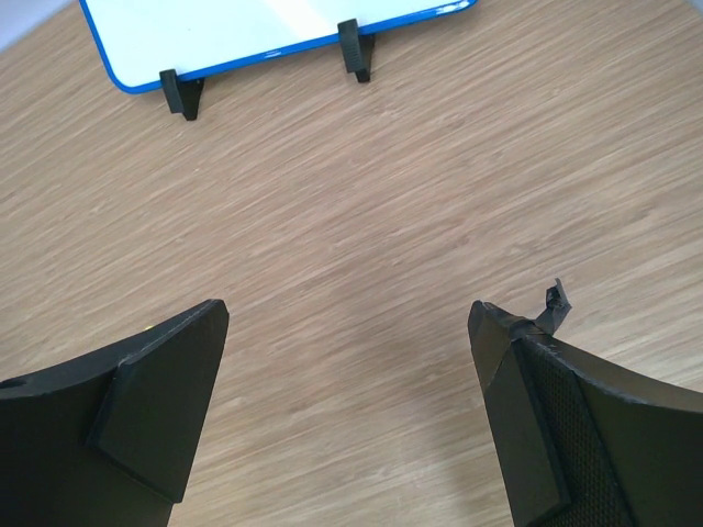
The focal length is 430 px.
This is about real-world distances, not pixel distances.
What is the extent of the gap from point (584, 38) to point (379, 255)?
0.594ft

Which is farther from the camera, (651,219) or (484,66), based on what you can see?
(484,66)

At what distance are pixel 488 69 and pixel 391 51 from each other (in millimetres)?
71

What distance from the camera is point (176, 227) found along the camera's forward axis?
0.33m

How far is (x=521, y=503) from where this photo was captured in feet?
0.34

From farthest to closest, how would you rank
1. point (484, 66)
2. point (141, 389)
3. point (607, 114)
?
point (484, 66) > point (607, 114) > point (141, 389)

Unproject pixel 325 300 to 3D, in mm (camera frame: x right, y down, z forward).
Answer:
(-17, 23, 270)

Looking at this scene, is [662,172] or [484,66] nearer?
[662,172]

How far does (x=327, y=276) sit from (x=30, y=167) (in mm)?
336

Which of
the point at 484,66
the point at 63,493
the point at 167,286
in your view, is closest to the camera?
the point at 63,493

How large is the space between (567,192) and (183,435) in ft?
0.73

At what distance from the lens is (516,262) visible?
9.37 inches

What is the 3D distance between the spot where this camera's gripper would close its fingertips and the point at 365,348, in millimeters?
110

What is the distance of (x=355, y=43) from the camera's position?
0.28 m

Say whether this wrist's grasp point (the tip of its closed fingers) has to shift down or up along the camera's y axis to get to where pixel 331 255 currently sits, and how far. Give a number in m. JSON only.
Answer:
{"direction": "up", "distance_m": 0.023}

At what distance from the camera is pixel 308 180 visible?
29.8 cm

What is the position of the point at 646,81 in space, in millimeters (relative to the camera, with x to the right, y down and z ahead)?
(165, -102, 240)

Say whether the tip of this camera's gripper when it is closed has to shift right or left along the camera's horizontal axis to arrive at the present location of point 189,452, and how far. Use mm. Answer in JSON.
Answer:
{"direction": "left", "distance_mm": 43}

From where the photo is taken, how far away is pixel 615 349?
0.693ft

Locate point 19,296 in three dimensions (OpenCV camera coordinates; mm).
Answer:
(-286, 29, 365)

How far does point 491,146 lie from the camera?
26.0 centimetres

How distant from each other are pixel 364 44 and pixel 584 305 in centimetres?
21.5

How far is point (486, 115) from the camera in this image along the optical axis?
0.27 metres

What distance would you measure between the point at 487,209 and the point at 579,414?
18.6 centimetres

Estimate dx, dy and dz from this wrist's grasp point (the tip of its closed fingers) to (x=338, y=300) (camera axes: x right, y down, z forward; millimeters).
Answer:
(-6, 5, 118)

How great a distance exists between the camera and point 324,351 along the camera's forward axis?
10.30 inches
